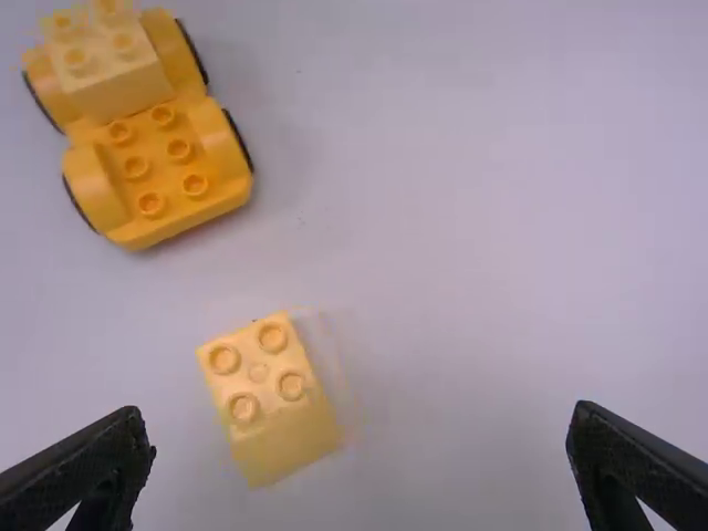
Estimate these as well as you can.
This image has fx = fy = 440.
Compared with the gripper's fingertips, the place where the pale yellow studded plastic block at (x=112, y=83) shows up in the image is higher.
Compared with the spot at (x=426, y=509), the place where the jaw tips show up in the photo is higher.
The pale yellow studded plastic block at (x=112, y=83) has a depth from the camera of 145 mm.
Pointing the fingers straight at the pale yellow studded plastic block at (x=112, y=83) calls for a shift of 83 mm to the left and 66 mm up.
